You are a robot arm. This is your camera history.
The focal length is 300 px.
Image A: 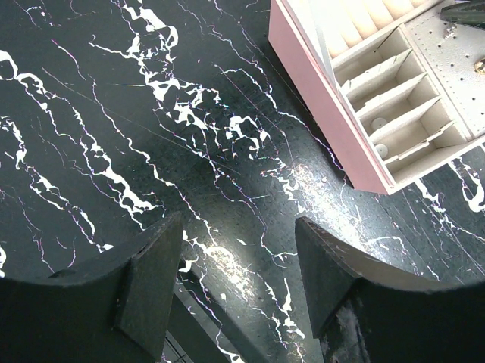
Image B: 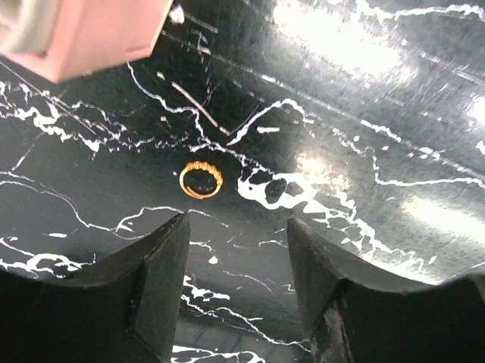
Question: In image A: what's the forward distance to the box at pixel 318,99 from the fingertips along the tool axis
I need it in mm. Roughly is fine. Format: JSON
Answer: {"value_mm": 130}

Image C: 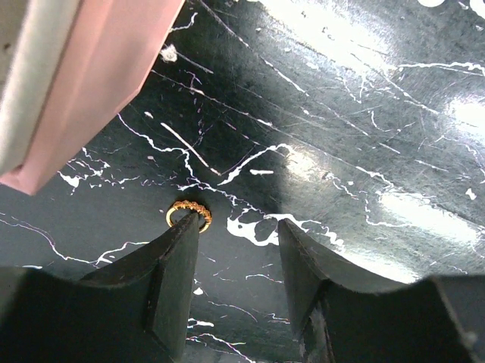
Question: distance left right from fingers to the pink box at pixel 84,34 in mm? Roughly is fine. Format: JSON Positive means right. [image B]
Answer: {"right_mm": -33}

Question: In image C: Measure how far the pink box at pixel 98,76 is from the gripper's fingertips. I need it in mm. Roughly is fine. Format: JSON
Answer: {"value_mm": 107}

